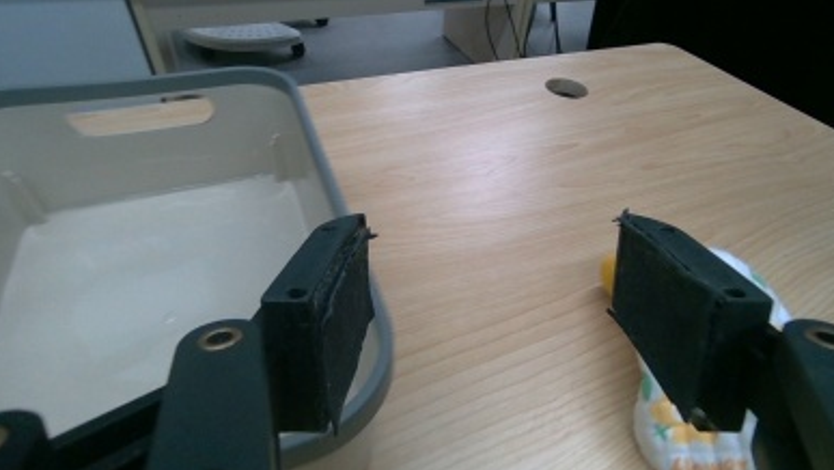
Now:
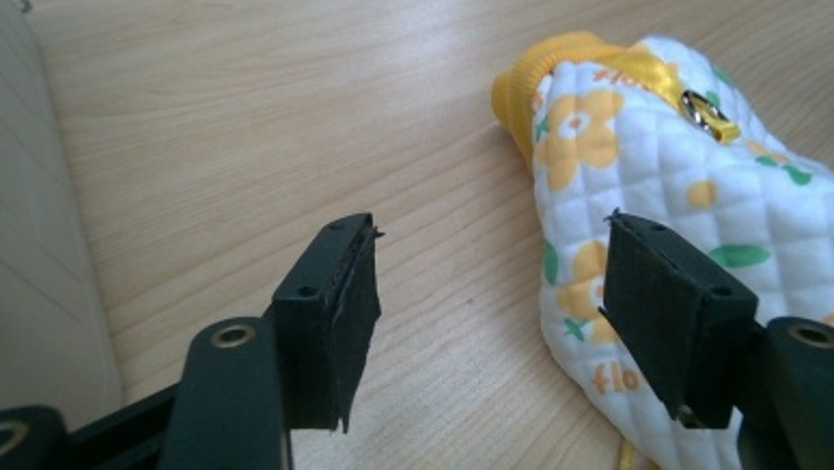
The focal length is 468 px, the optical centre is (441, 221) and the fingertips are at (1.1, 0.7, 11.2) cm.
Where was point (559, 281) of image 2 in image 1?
[652, 398]
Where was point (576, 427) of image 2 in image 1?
out of view
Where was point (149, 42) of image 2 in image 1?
[363, 198]
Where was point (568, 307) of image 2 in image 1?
[657, 415]
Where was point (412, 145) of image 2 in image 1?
[541, 293]
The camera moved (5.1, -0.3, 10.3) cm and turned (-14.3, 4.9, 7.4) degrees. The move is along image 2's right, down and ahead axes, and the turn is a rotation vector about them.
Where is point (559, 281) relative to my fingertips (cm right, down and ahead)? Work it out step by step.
In image 1: (652, 398)
Lens distortion: small
Corrected for the turn = (652, 398) rotated by (14.3, -4.9, -7.4) degrees = (608, 247)
Parallax in x = 608 - 559 = 49 px
Pixels from centre = 608 - 441 = 167 px
Depth = (focal length * move right - pixels from centre * move ahead) / parallax = (468 * 5.1 - 167 * 10.3) / 49 = (2386.8 - 1720.1) / 49 = 666.7 / 49 = 13.6 cm
Right of the camera = (x - centre x) * depth / focal length = (559 - 441) * 13.6 / 468 = 3.4 cm
Down from the camera = (y - centre y) * depth / focal length = (281 - 221) * 13.6 / 468 = 1.7 cm
From the fingertips = (right, down, depth) - fingertips = (3.4, 1.7, 13.6) - (1.1, 0.7, 11.2) = (2.3, 1.0, 2.4) cm
If I closed now, would that point be between the fingertips? no
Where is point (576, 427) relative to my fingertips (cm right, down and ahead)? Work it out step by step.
In image 1: out of view, so can't triangulate
Depth ~ 14.5 cm
Right of the camera = (x - centre x) * depth / focal length = (576 - 441) * 14.5 / 468 = 4.2 cm
Down from the camera = (y - centre y) * depth / focal length = (427 - 221) * 14.5 / 468 = 6.4 cm
From the fingertips = (right, down, depth) - fingertips = (4.2, 6.4, 14.5) - (1.1, 0.7, 11.2) = (3.1, 5.7, 3.3) cm
If I closed now, would that point be between the fingertips? no
